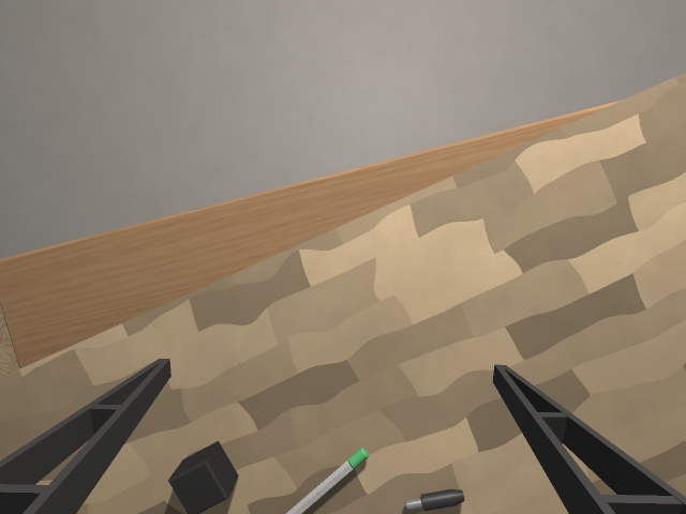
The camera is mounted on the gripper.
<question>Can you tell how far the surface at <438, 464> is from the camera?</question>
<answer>293 millimetres</answer>
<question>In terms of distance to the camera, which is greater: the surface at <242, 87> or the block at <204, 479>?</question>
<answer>The surface at <242, 87></answer>
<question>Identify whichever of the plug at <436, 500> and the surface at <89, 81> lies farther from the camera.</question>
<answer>The surface at <89, 81></answer>
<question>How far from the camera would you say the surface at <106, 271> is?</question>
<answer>289 millimetres</answer>
